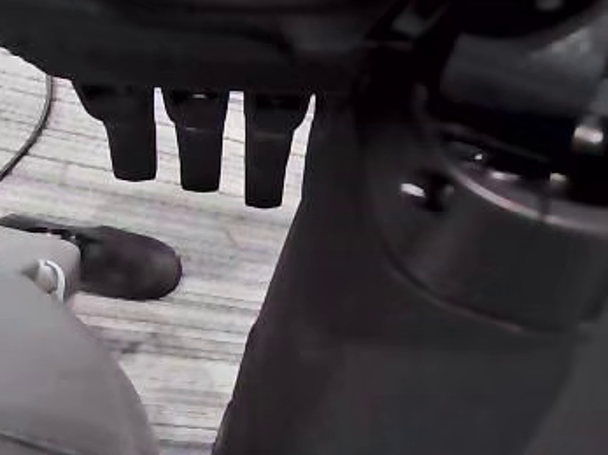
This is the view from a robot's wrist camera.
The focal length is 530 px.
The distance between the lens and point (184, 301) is 586mm.
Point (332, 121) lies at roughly 78mm from the camera.
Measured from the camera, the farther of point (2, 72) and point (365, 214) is point (2, 72).
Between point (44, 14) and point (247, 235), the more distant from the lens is point (247, 235).
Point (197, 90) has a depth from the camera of 86mm.
